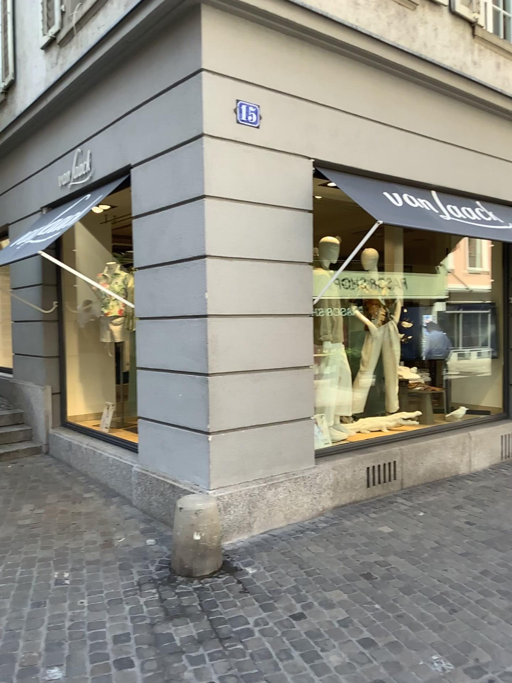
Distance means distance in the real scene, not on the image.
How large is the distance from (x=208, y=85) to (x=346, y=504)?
3.37 meters

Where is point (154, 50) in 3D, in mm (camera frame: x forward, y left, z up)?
(4273, 770, 2169)

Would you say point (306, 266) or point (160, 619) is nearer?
point (160, 619)

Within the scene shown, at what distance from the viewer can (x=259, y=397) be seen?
4.16m

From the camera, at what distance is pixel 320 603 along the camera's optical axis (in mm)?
3152

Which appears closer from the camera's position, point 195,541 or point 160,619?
point 160,619

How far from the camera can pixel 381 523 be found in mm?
4297

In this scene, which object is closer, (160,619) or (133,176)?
(160,619)

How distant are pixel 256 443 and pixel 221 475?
1.17 feet

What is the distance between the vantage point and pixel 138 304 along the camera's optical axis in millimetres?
4617

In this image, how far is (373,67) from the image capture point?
476 cm

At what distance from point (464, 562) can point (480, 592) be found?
0.37 metres

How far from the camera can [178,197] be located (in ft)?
13.3

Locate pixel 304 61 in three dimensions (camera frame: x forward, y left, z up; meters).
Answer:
(4.36, -0.36, 2.13)

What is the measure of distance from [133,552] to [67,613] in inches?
30.1

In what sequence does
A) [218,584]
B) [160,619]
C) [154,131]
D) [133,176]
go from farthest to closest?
[133,176] → [154,131] → [218,584] → [160,619]

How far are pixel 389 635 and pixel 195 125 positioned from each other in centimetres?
330

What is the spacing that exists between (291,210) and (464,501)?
2.84 metres

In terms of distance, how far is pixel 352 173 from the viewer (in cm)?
460

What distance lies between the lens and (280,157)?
4.25 meters

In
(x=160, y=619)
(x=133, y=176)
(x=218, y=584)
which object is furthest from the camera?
(x=133, y=176)

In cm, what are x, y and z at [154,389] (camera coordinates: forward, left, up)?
(445, 80, -39)

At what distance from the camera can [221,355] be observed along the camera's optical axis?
3.96m
